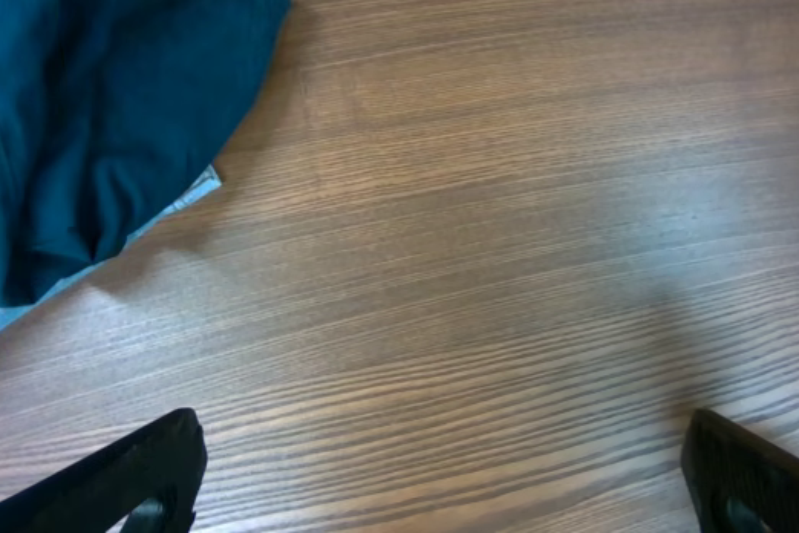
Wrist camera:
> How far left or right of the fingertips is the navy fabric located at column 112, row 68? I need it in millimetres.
Left 176 millimetres.
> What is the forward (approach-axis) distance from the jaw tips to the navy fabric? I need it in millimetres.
205 millimetres.
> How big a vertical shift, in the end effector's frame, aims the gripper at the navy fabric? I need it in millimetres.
Up 48 millimetres.
